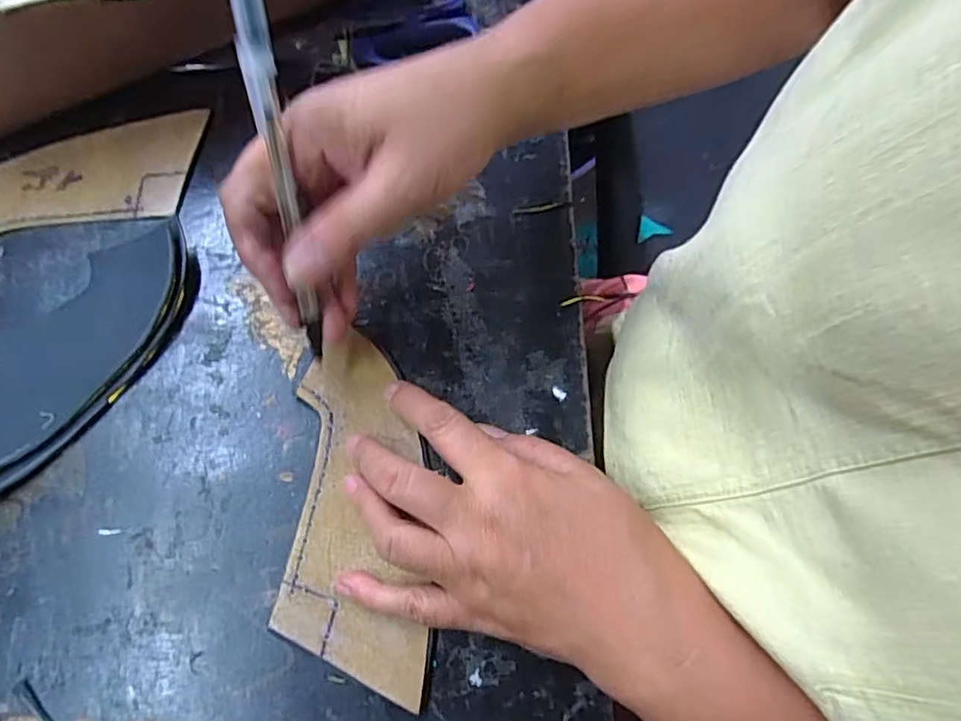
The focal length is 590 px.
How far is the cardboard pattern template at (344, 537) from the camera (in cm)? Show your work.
Edge pixels: (380, 349), (339, 671)
True size ≈ 15.6 cm
Size in pixels = sqrt((380 - 339)^2 + (671 - 349)^2) = 325 px
Distance = focal length * true size / size in pixels = 590 * 15.6 / 325 = 28.3 cm
